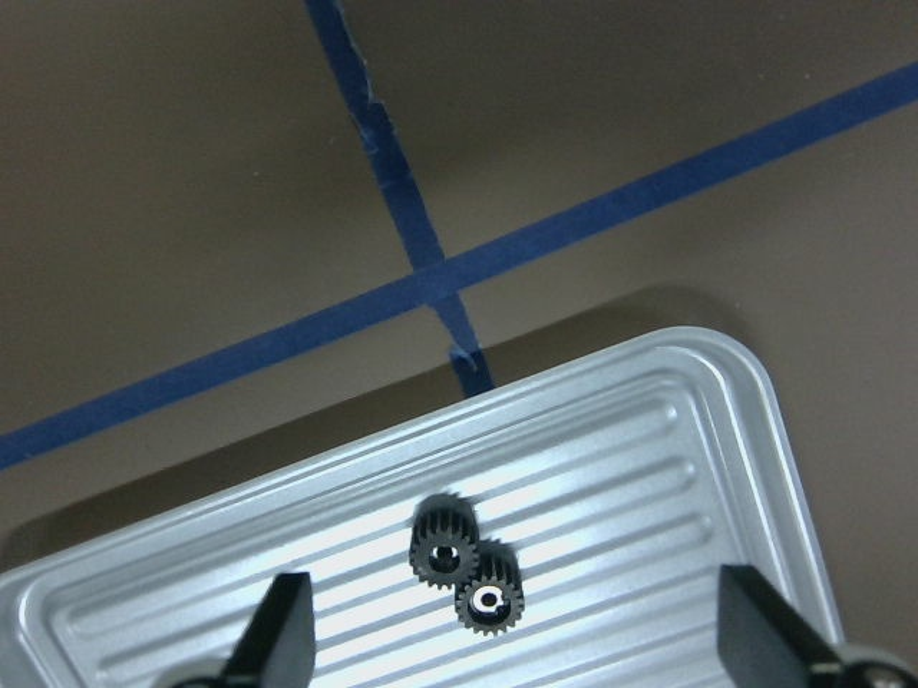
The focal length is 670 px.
which way to nudge the arm for the ribbed metal tray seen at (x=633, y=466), left or right Answer: right
On the wrist camera, does the arm need to shift up or down to be pointed dead at the ribbed metal tray? Answer: up
Tell me the along-axis distance from the gripper's tips to the small black toothed bearing gear seen at (x=489, y=601). Answer: 43 millimetres
how far should the hand go to the side and up or down to be in front of the small black toothed bearing gear seen at (x=489, y=601) Answer: left: 3 millimetres and down: 27 millimetres
how far do the fingers have to go forward to get to the ribbed metal tray Answer: 49 millimetres
